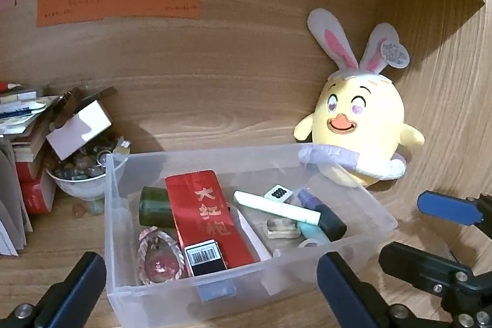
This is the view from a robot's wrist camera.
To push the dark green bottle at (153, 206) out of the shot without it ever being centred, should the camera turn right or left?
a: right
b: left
a
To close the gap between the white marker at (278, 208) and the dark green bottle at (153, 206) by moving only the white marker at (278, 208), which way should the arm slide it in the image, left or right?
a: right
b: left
b
